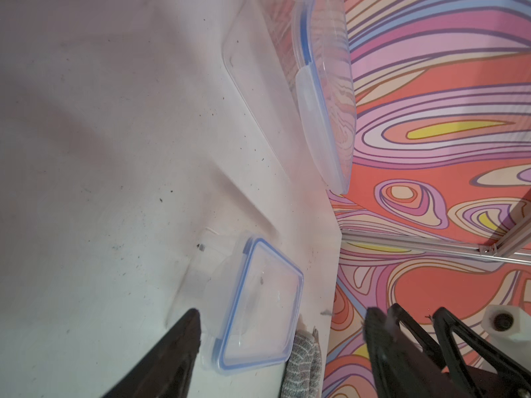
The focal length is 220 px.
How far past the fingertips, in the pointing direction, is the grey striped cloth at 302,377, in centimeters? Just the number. 14.2
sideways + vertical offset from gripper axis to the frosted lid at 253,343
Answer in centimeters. left: 2.3; down: 8.5
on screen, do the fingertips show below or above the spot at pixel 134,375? above
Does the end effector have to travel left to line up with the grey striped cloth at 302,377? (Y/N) N
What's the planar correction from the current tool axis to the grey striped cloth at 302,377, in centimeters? right: 3.3; down: 33.7
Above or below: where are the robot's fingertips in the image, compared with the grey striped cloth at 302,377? above
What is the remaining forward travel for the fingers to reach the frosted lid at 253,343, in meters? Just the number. 0.043
